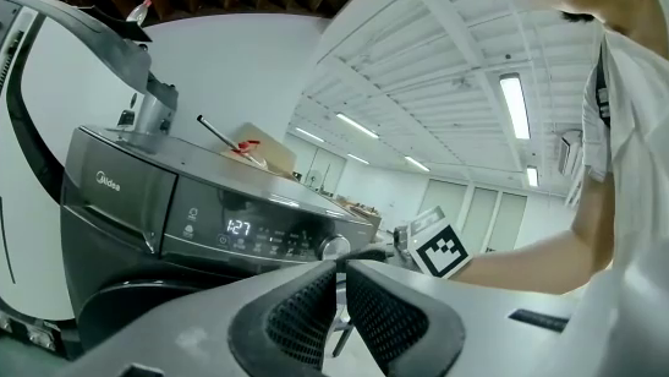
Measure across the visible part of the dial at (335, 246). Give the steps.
True span ~ 6.1 cm
Edges: (319, 254), (348, 240)
Apparent span = sqrt((348 - 319)**2 + (254 - 240)**2) = 32 px
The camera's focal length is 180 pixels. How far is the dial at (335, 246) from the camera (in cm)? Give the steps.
Depth = focal length * true span / apparent span = 180 * 6.1 / 32 = 34.3 cm
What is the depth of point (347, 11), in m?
1.31
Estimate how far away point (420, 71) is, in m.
2.02
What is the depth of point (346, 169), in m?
5.38
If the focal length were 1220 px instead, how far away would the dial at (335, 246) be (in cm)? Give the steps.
Depth = focal length * true span / apparent span = 1220 * 6.1 / 32 = 232.6 cm
